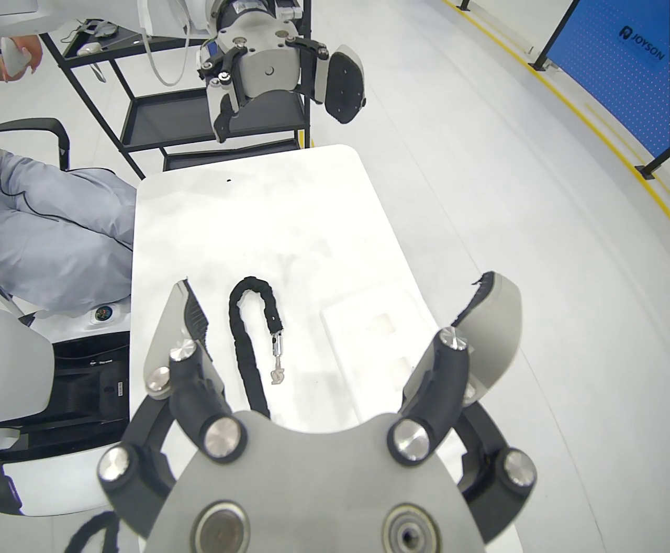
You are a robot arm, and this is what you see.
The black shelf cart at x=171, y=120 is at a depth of 107.0 centimetres.
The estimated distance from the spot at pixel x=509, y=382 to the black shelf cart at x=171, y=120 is 186.0 centimetres.
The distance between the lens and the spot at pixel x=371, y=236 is 59.3 centimetres.
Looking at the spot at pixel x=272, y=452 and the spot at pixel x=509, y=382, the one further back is the spot at pixel x=509, y=382.
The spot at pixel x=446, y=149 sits 159.5 centimetres from the camera.
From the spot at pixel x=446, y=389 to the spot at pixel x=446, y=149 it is 188.3 centimetres.
